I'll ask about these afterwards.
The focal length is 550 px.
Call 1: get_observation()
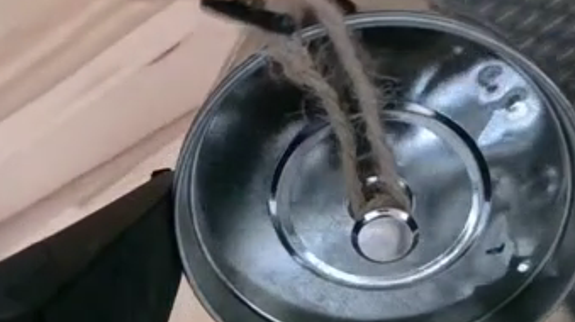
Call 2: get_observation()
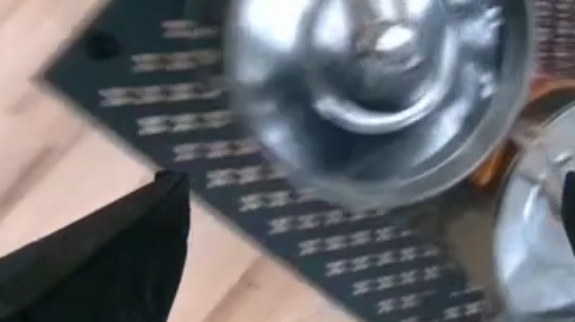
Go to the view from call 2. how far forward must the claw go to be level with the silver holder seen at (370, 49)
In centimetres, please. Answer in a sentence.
Measured along the approach axis, the fingertips are short of the silver holder seen at (370, 49) by 3.3 cm.
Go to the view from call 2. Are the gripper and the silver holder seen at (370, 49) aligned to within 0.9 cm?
nope
